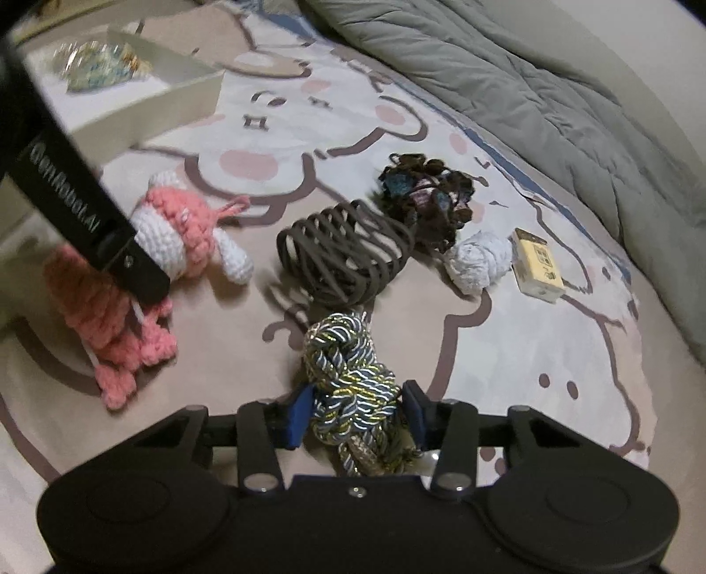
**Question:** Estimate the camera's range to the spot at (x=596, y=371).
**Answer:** ~0.280 meters

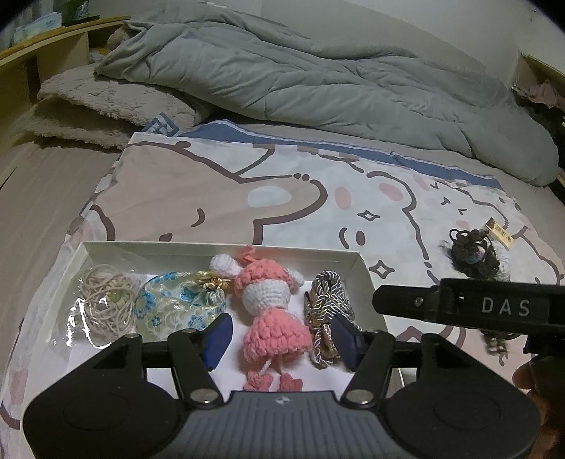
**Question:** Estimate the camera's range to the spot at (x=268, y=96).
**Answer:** ~0.521 meters

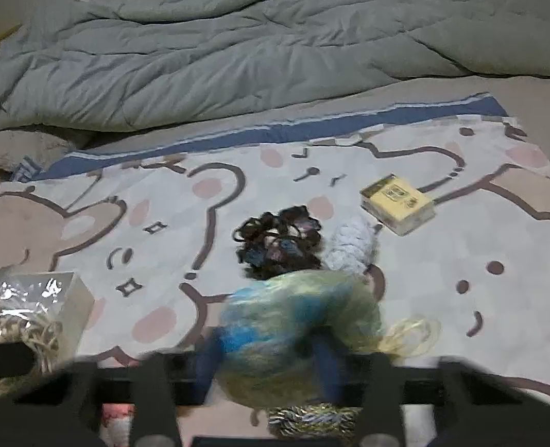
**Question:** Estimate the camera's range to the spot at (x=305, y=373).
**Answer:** ~0.124 meters

